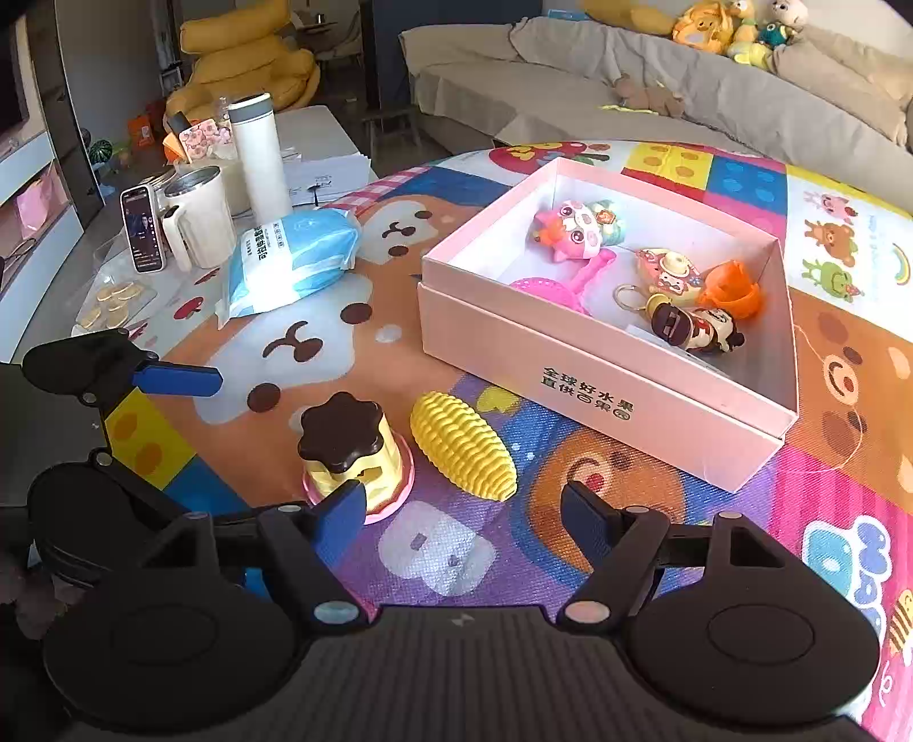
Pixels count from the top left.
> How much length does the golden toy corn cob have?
2.5 inches.
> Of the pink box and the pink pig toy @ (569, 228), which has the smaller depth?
The pink box.
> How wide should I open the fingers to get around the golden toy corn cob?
1.2 inches.
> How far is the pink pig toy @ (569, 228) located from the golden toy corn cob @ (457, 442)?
8.1 inches.
